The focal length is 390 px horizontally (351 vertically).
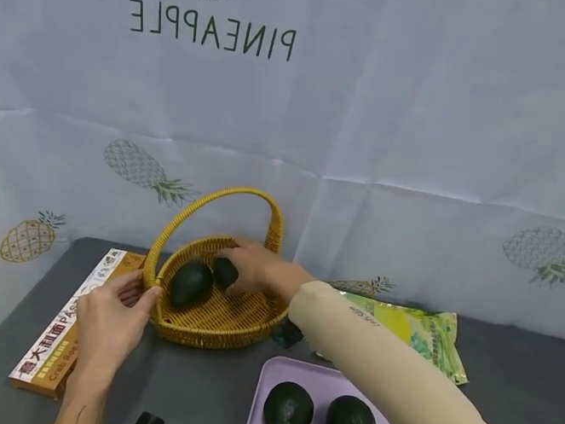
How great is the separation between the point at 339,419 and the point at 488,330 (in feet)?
1.35

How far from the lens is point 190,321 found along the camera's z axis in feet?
1.97

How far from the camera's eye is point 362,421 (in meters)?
0.47

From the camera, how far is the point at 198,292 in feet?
2.04

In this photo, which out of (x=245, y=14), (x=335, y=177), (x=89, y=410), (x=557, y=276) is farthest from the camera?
(x=557, y=276)

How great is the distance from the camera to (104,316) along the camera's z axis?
0.39 m

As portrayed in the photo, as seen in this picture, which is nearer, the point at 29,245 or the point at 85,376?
the point at 85,376

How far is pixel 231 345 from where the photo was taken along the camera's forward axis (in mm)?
577

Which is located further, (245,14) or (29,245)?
(29,245)

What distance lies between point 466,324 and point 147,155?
656 millimetres

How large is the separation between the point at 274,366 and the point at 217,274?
0.631ft

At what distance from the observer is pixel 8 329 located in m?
0.55

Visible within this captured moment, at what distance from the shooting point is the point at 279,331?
0.49m

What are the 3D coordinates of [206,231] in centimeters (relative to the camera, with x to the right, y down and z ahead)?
(-13.8, 3.9, 70.0)

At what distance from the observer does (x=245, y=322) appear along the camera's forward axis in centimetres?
62.3

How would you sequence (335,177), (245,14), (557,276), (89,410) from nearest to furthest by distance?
(89,410)
(245,14)
(335,177)
(557,276)

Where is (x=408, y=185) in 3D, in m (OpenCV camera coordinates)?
(0.172, -0.039, 0.559)

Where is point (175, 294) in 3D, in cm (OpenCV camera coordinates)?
(-16.9, 14.4, 60.2)

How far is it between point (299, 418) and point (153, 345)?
0.829ft

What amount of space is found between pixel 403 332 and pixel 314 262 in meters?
0.19

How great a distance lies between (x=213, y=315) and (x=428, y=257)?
1.219 ft

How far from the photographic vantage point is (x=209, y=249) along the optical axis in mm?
683

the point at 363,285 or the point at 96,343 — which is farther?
the point at 363,285
